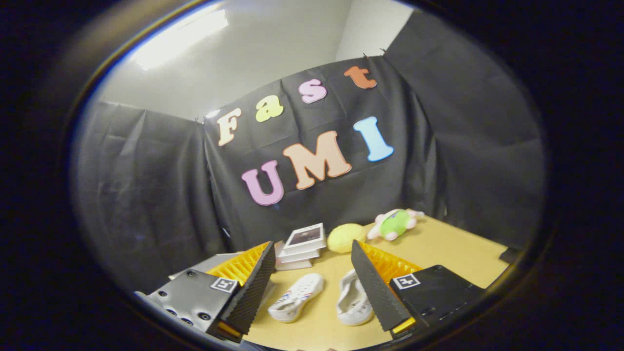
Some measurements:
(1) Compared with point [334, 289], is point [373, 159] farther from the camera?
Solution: Yep
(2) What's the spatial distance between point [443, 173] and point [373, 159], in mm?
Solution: 543mm
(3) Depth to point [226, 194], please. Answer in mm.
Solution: 1205mm
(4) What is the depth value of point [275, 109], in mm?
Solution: 1137mm
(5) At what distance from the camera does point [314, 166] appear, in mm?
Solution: 1084mm
